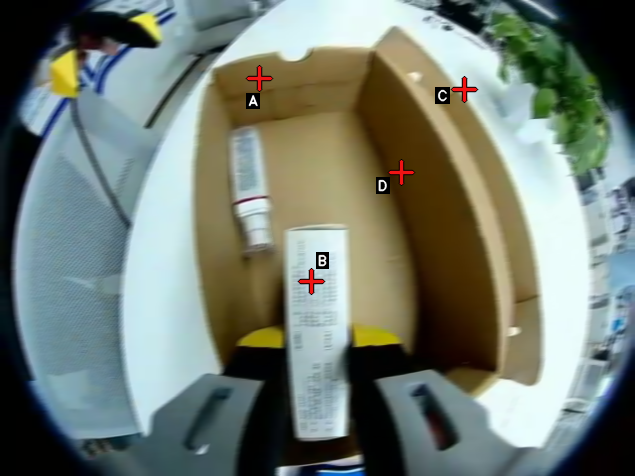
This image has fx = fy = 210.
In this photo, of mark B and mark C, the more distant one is mark C.
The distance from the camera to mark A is 14.7 cm.
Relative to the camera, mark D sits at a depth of 17.1 cm.
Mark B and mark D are 13.5 cm apart.
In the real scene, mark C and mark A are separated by 41.0 cm, point to point.
